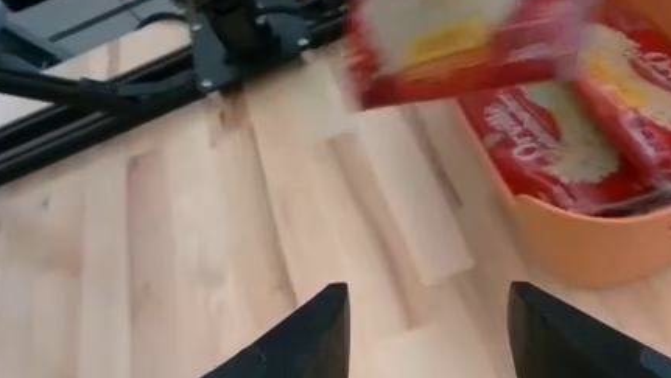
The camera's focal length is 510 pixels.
1. Let me know the depth of the spot at pixel (318, 50).
Options: 112.2 centimetres | 55.0 centimetres
55.0 centimetres
2. What's the camera depth reading for the spot at pixel (332, 316)?
Options: 2.2 centimetres | 8.6 centimetres | 5.4 centimetres | 3.4 centimetres
8.6 centimetres
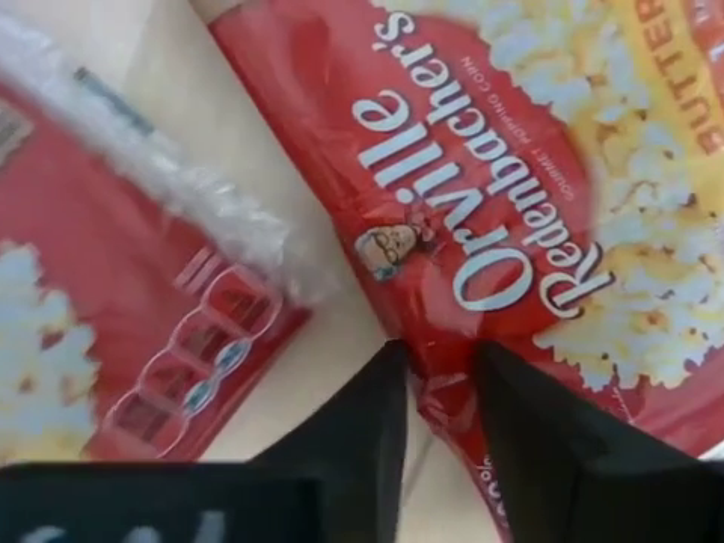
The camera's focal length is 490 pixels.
3. Let me know the depth of the spot at pixel (462, 61).
Options: 4.6 centimetres | 37.1 centimetres | 18.5 centimetres | 9.2 centimetres
9.2 centimetres
4. What's the camera depth reading for the spot at pixel (579, 306)?
Options: 10.0 centimetres | 6.6 centimetres
10.0 centimetres
